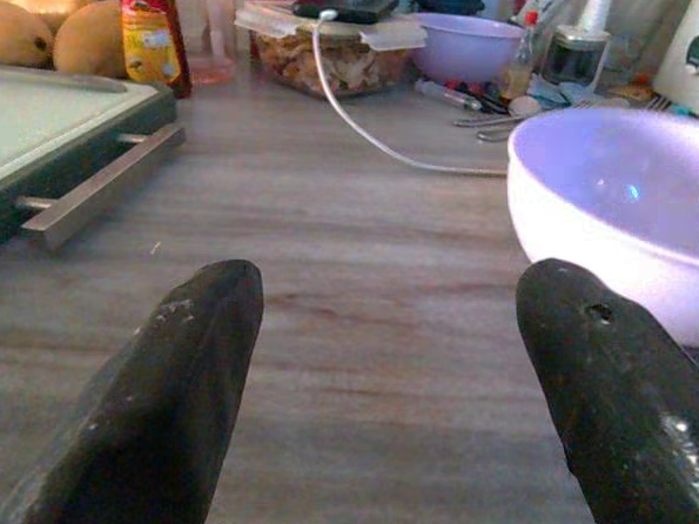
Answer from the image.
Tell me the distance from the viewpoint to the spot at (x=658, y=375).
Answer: The camera sees the spot at (x=658, y=375) at a depth of 5.9 cm.
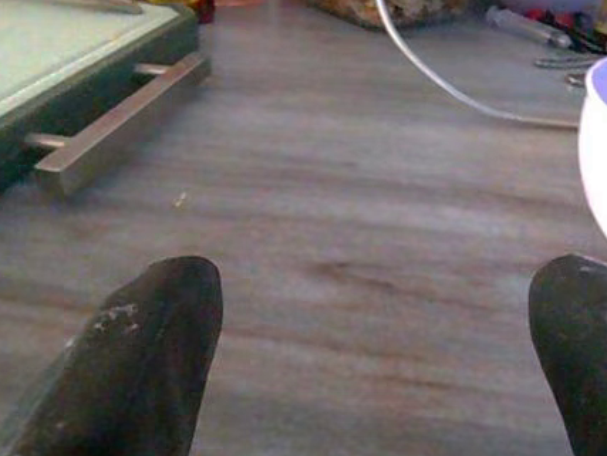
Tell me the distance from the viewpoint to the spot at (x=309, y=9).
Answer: The camera sees the spot at (x=309, y=9) at a depth of 46.6 cm.
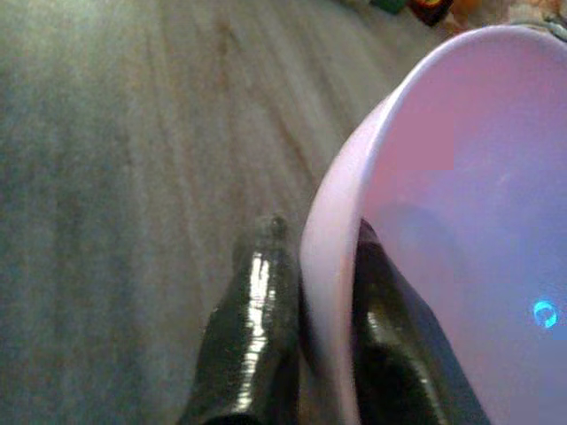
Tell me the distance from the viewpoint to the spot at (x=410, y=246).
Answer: The camera sees the spot at (x=410, y=246) at a depth of 14.0 cm.
